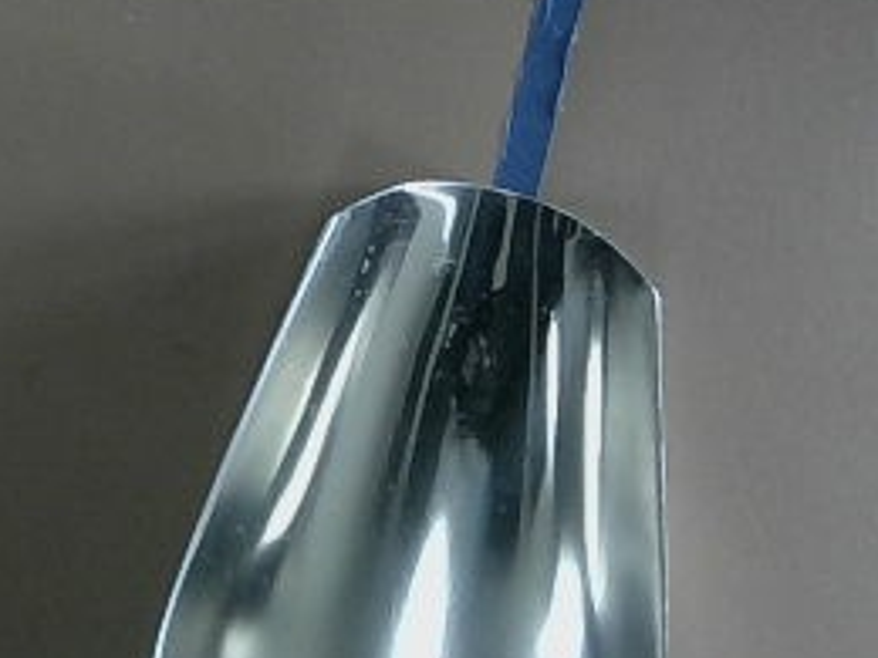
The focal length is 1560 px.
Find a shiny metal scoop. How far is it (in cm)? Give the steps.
Location: (410, 636)
Edge pixels: (184, 565), (663, 565)
Size in the image = 663 - 184 = 479 px
True size: about 9.7 cm
Depth = focal length * true size / size in the image = 1560 * 9.7 / 479 = 31.6 cm
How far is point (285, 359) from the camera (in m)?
0.32
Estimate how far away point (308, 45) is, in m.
0.34
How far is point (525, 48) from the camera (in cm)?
34.2
